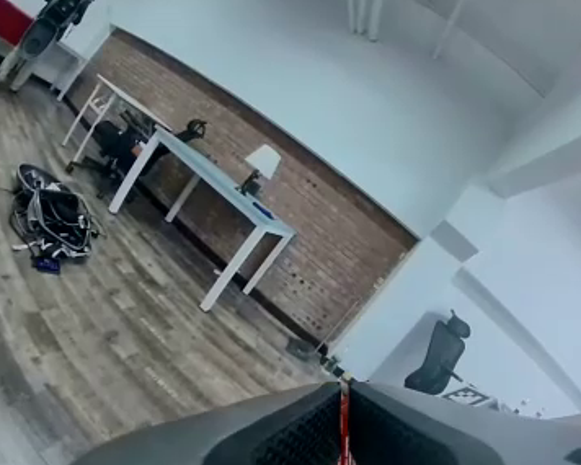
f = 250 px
> What distance is pixel x=496, y=150 from the camera at, in metres? Reply in plain English.
1.84 metres, roughly.
> Work out how far pixel x=230, y=173 is from pixel x=541, y=219. Use metres. Reply in plain English.
Close to 3.13 metres.
> Estimate the camera's range to pixel x=541, y=219. Use metres. Reply in plain English.
1.66 metres or so.
> Depth of pixel x=190, y=232 from the viewer, in metres? Reply in plain English.
Roughly 2.52 metres.
> So how far away from us is pixel x=501, y=137 in this picture, in metres? Reply in plain English.
1.84 metres.
> So how far is pixel x=335, y=281 from pixel x=510, y=250, in metres? Reply in plain English.
About 1.70 metres apart.
